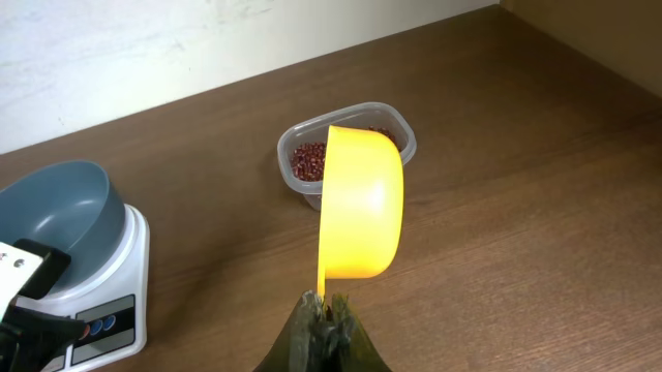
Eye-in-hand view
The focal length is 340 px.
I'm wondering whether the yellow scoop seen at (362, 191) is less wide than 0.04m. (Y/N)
Y
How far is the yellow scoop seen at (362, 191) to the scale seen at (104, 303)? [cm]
about 40.5cm
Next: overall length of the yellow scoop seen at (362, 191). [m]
about 0.045m
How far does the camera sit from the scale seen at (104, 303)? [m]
about 0.375m
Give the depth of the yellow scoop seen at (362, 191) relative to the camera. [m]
about 0.094m
